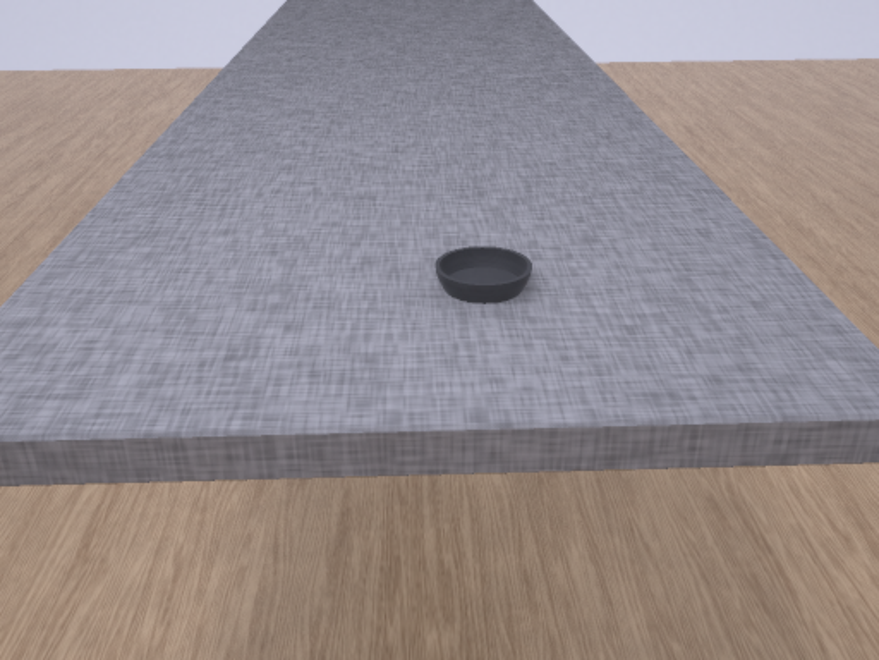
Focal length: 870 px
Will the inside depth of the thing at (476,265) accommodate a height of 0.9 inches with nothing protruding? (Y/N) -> N
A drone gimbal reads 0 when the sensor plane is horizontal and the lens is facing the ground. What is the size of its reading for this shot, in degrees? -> 62
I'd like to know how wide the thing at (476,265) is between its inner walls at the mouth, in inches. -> 2.2
